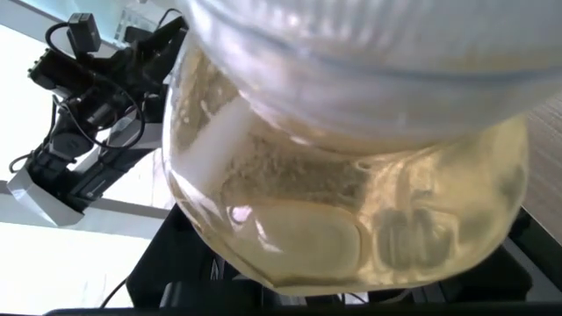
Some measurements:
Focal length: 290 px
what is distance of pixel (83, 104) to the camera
61 cm.
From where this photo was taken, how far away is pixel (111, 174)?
I'd say 69 cm.
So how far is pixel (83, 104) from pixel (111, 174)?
They're about 18 cm apart.
